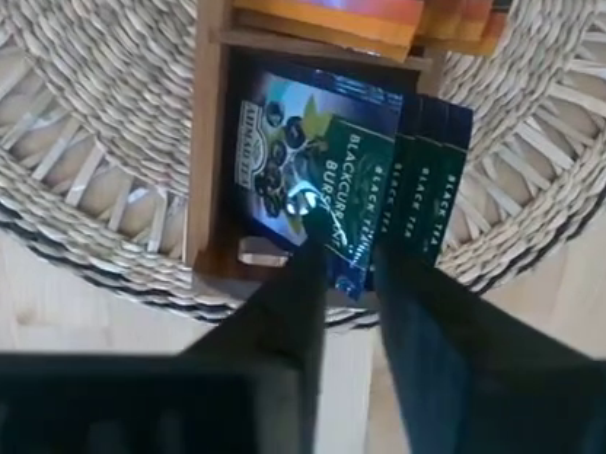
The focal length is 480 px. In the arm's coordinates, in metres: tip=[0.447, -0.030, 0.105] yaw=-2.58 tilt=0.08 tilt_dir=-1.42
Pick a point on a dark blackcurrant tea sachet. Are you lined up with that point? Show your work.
Dark blackcurrant tea sachet: at (300, 178)
Spot straight below the gripper: (331, 214)
Error right in the image ≈ -0.010 m
Error up in the image ≈ 0.009 m
Image right, in the arm's axes = (cos(yaw), sin(yaw)) = (cos(-2.58), sin(-2.58)) = (-0.846, -0.533)
Image up, in the arm's axes = (-sin(yaw), cos(yaw)) = (0.533, -0.846)
Move = error right × image right + error up × image up = -0.010 × (-0.846, -0.533) + 0.009 × (0.533, -0.846) = (0.013, -0.002) m
Target = tip + move = (0.447, -0.030) + (0.013, -0.002) = (0.460, -0.032) m
Length of the move = √(0.013² + (-0.002)²) = 0.013 m
Lined up (within 0.02 m)? 0.013 < 0.02, so yes
